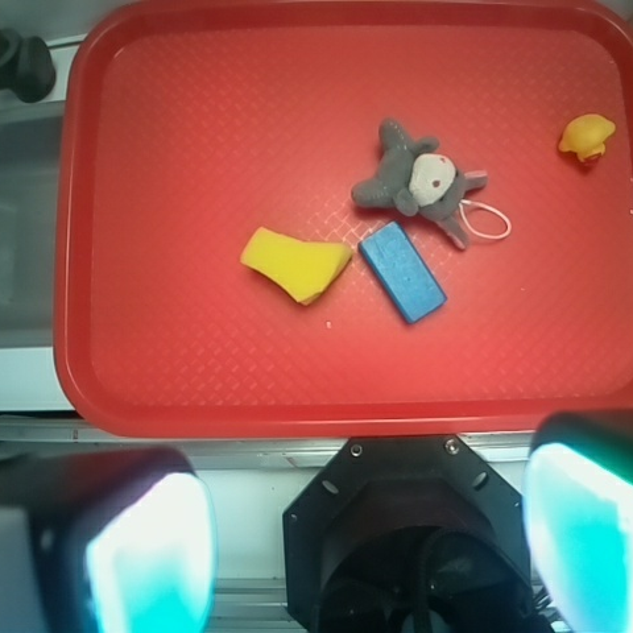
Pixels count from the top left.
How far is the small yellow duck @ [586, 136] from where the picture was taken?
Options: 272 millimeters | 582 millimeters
272 millimeters
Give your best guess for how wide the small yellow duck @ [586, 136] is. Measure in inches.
1.1 inches
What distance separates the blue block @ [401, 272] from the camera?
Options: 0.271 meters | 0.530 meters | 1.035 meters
0.271 meters
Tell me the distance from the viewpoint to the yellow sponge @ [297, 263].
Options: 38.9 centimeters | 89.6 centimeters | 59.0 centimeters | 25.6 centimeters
25.6 centimeters
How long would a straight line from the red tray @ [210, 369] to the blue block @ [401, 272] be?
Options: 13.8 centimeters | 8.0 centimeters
13.8 centimeters
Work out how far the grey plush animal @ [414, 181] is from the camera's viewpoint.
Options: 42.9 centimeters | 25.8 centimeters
25.8 centimeters
